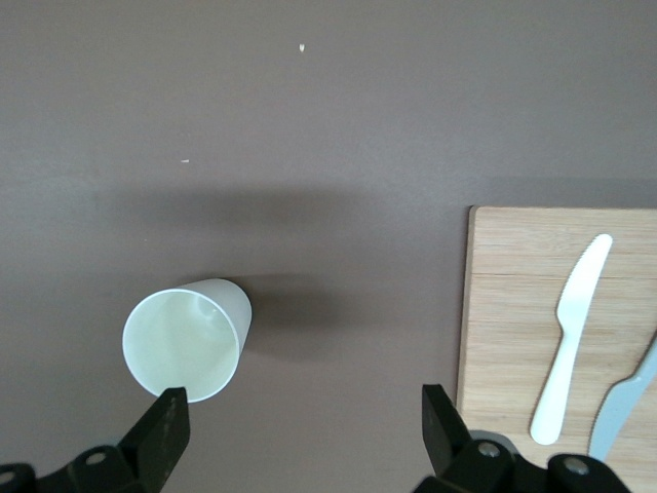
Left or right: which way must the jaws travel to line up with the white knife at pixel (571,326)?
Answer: right
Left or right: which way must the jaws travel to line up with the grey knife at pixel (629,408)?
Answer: right
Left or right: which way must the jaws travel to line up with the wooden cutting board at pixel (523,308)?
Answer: right
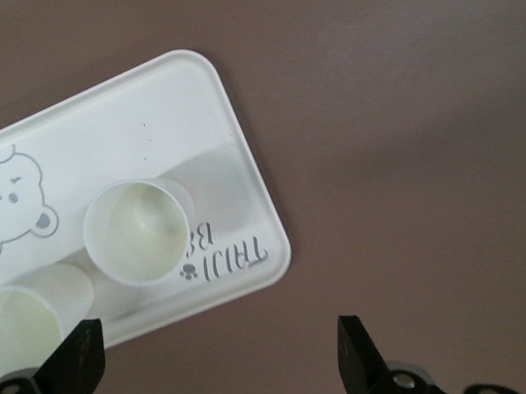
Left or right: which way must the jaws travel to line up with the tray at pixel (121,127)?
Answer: left
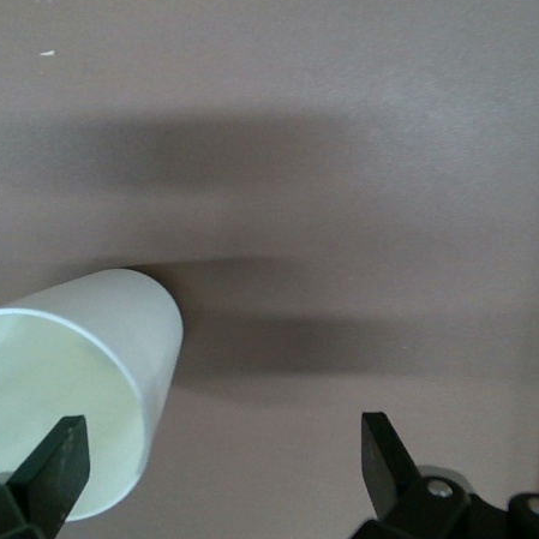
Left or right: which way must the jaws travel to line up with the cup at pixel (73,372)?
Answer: left
